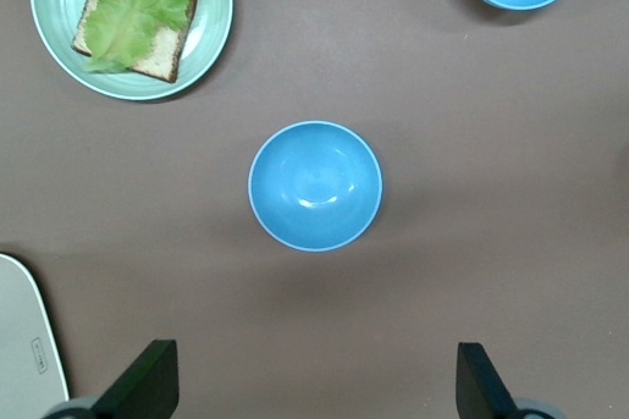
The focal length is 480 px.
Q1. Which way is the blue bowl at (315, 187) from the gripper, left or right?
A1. Left

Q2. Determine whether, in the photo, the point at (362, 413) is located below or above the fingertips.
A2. Below

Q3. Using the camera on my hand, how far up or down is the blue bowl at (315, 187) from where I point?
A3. Up by 0.017 m

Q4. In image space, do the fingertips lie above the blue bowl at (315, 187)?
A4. No

